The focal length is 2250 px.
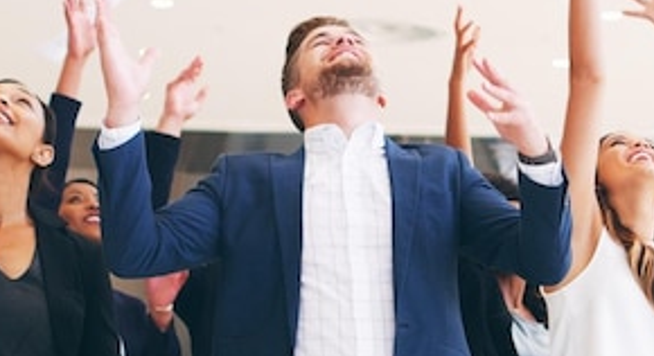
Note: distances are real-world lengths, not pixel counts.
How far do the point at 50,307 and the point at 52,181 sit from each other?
1.70ft

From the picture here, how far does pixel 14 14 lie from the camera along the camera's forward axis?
12498 millimetres

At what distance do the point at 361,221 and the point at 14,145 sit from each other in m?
0.84

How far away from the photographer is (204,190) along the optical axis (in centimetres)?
440

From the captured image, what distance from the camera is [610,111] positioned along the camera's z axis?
51.8ft

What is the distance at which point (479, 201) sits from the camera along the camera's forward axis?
432cm

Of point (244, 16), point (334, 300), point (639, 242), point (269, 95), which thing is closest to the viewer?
point (334, 300)

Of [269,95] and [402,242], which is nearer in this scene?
[402,242]

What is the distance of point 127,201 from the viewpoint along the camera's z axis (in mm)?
4051

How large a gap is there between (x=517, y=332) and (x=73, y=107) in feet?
4.17

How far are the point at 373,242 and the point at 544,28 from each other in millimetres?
8864

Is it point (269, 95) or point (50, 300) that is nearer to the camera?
point (50, 300)

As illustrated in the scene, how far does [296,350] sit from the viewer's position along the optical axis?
419 cm

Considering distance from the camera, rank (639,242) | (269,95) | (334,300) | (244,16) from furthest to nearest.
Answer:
(269,95) → (244,16) → (639,242) → (334,300)

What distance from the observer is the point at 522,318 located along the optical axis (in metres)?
5.69

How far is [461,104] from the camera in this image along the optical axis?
5.24 m

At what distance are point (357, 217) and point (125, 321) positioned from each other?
77.5 inches

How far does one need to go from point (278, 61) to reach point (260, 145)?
163 inches

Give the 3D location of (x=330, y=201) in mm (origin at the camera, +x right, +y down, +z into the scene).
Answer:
(7, 45, 4320)

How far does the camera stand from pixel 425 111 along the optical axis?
52.9 ft

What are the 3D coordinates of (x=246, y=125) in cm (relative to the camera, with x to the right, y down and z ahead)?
(-60, -40, 1691)

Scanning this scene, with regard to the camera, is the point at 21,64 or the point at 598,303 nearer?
the point at 598,303

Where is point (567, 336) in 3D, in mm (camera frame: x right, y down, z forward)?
(521, 345, 4877)
